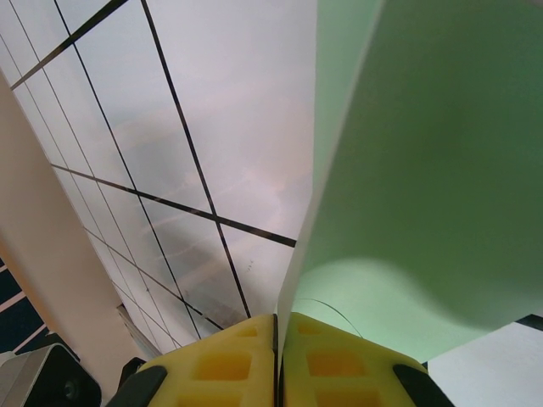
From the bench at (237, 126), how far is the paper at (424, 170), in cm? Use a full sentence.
In the real scene, the bench at (237, 126) and the paper at (424, 170) are separated by 6.7 centimeters, point to point.
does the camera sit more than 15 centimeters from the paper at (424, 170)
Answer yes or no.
no
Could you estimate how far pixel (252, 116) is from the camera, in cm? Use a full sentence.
From the viewpoint of this photo, pixel (252, 116) is 11.1 centimeters away.
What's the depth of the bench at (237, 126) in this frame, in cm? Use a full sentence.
Relative to the camera, the bench at (237, 126) sits at a depth of 11.9 centimeters.
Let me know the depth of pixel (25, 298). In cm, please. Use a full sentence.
Pixel (25, 298) has a depth from the camera of 55.0 centimeters.
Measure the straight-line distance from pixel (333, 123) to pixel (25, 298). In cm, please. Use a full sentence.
A straight line from pixel (333, 123) to pixel (25, 298) would be 65.2 centimeters long.
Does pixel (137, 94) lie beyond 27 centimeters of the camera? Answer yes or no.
no
